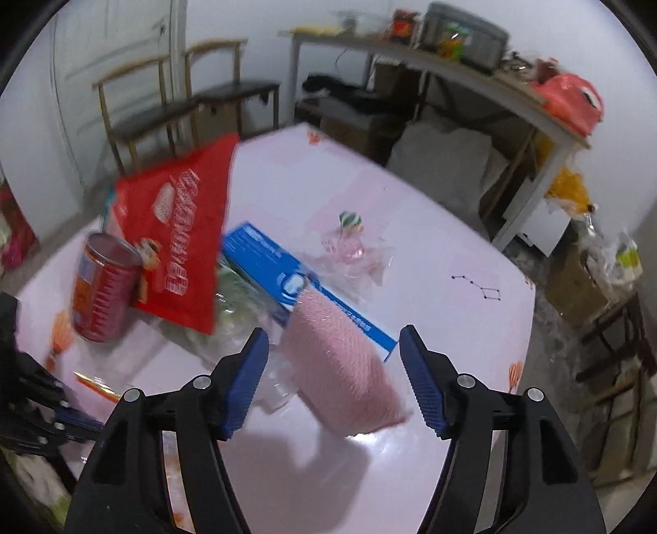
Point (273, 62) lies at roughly 116.2 centimeters from the camera.
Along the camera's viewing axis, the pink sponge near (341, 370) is 14.2 centimeters out.
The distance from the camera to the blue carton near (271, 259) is 22.9 centimeters.
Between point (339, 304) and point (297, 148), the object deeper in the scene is point (297, 148).
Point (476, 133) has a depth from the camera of 95.3 centimeters.
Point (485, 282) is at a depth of 30.8 centimeters.
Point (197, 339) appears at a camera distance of 20.4 centimeters.
